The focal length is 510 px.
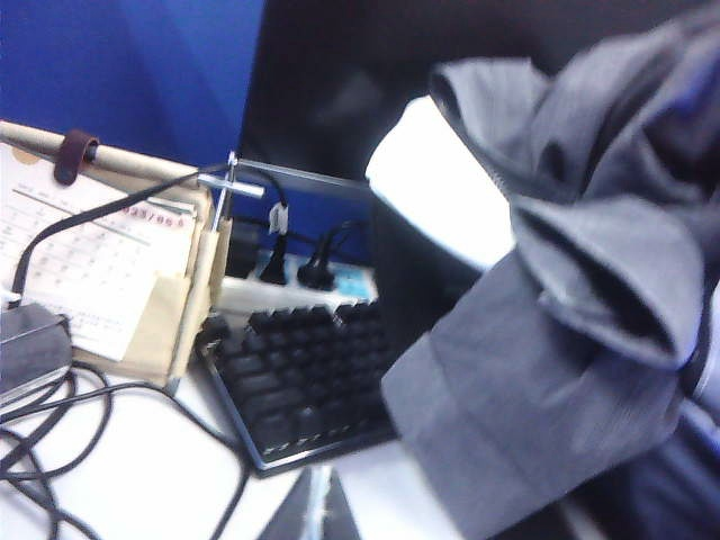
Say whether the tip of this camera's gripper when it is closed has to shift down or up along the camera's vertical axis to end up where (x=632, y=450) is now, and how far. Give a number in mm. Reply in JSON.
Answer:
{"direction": "down", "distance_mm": 52}

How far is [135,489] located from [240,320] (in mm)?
204

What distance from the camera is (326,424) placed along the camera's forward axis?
1.150 ft

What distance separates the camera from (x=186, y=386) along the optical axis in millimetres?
377

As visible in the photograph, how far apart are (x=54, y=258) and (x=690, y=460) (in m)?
0.407

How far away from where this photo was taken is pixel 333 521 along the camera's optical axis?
0.261 ft

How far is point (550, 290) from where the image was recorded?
25.2cm

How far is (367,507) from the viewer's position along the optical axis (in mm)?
322

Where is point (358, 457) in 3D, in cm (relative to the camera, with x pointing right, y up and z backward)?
(-0.8, -13.0, -35.9)

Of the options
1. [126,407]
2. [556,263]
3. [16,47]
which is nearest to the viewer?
[556,263]

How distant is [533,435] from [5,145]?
38.9cm

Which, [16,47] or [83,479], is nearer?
[83,479]

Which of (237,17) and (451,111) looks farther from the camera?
(237,17)

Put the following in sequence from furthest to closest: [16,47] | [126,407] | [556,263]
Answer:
1. [16,47]
2. [126,407]
3. [556,263]

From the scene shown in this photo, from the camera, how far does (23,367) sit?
0.316 meters

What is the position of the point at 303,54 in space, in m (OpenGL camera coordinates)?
(-0.054, 0.176, -0.415)

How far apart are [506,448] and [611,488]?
89 mm

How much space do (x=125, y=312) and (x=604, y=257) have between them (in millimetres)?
306

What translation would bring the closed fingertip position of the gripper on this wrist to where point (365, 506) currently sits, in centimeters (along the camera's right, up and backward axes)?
(0.6, -11.0, -22.7)

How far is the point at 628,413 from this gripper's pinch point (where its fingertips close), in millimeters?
213

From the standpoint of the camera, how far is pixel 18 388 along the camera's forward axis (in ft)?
1.035

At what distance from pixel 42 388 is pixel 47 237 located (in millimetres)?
100

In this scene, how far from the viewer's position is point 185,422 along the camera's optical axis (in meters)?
0.345

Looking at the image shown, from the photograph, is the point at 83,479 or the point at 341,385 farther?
the point at 341,385

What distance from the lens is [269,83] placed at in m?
0.421

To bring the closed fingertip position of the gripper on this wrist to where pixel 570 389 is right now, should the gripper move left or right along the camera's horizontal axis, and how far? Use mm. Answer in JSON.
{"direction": "right", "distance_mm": 111}

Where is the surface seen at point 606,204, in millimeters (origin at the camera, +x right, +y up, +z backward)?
(135, 38, -292)
